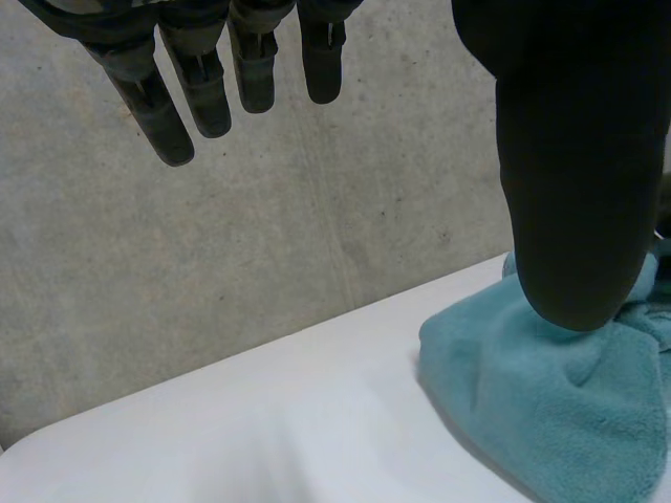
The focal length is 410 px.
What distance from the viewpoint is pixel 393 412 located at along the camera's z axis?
0.443 m

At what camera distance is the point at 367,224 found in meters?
0.731

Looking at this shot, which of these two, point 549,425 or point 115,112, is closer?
point 549,425

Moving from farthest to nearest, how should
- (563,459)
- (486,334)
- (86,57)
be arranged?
1. (86,57)
2. (486,334)
3. (563,459)

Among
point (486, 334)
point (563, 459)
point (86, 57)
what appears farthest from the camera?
point (86, 57)

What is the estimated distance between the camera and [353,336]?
64.3 cm

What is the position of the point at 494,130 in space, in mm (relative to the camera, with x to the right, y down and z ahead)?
(303, -239, 786)

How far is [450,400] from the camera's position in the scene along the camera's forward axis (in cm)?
40.8

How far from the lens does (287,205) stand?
681 mm

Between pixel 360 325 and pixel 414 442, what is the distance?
294 mm

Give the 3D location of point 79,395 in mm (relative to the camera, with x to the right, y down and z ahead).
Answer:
(-393, 215, 623)

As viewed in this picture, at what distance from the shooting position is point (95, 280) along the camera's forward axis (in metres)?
0.607

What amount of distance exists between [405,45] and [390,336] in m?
0.491

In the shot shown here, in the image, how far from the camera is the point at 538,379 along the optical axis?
0.347 metres

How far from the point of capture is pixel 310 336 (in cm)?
68.3

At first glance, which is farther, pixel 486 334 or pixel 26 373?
pixel 26 373

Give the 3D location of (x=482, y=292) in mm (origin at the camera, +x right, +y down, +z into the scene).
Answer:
(170, 44, 479)

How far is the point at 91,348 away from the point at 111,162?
0.920 ft

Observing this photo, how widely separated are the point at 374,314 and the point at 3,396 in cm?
56.8

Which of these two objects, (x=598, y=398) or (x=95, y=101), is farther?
(x=95, y=101)

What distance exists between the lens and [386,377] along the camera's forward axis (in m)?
0.511

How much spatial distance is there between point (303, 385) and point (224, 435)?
0.378 feet

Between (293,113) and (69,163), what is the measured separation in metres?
0.332
